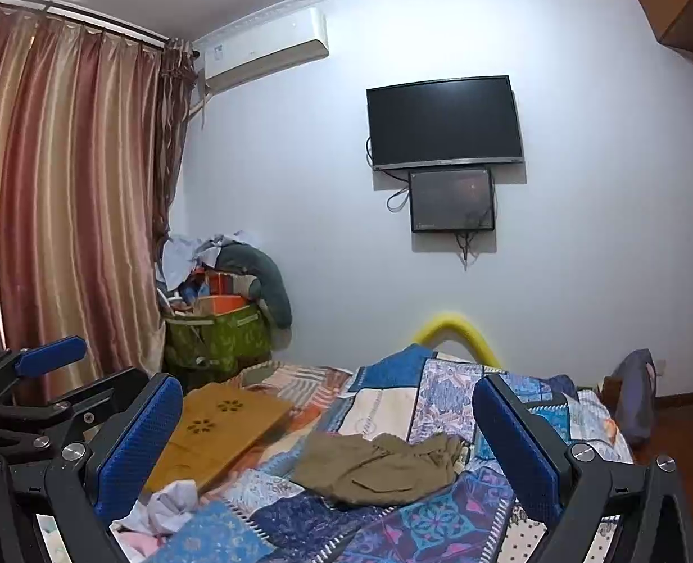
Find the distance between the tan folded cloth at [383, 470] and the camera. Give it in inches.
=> Approximately 22.5 inches
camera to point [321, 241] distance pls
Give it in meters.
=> Approximately 1.859 meters
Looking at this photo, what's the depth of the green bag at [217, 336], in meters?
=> Approximately 1.628 meters
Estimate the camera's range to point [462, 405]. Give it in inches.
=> Approximately 30.9 inches
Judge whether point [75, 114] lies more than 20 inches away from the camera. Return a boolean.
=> True
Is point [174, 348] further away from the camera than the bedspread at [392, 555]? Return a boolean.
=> True
